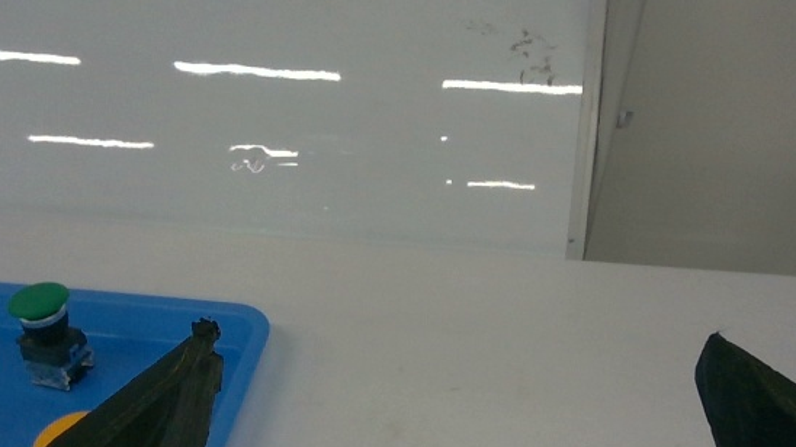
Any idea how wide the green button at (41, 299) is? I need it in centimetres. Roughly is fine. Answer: 4cm.
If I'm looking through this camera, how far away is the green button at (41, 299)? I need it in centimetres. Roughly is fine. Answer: 41cm.
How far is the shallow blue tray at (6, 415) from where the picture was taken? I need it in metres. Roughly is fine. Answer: 0.41m.
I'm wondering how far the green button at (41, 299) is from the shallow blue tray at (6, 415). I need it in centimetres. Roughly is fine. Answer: 9cm.
